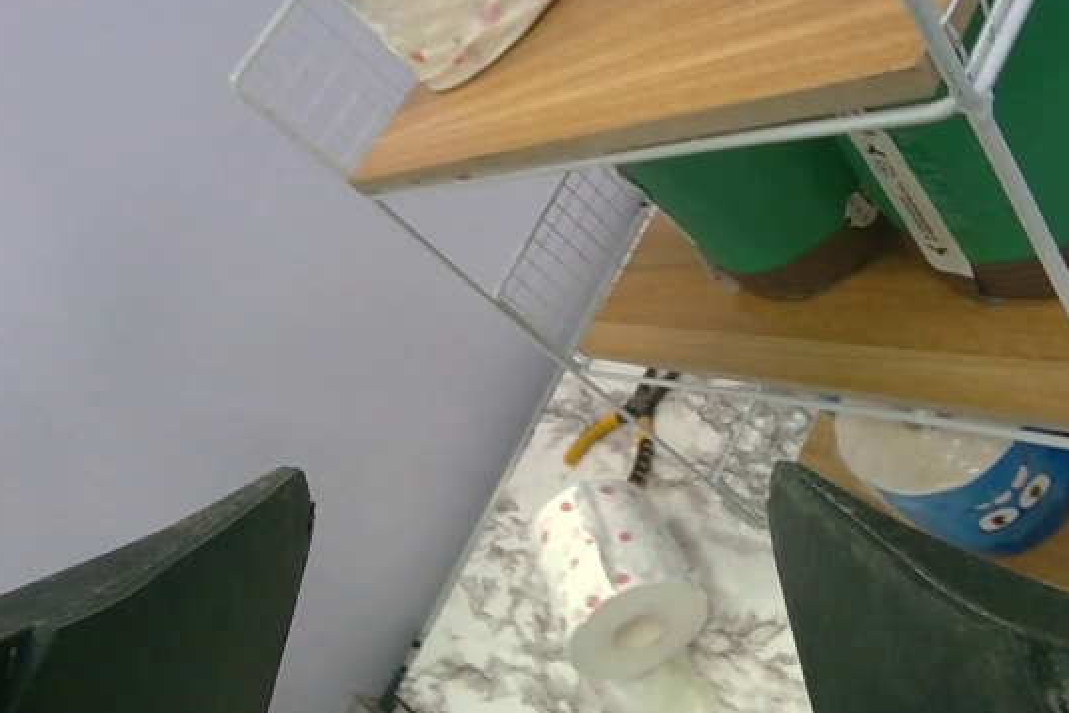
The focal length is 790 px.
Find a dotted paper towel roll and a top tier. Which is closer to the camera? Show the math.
Dotted paper towel roll: pixel (632, 610), depth ≈ 57.0 cm
Top tier: pixel (720, 14), depth ≈ 21.9 cm
Depths: 21.9 < 57.0
Closer: top tier
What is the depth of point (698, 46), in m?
0.22
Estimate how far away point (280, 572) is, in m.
0.13
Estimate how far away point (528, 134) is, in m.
0.27
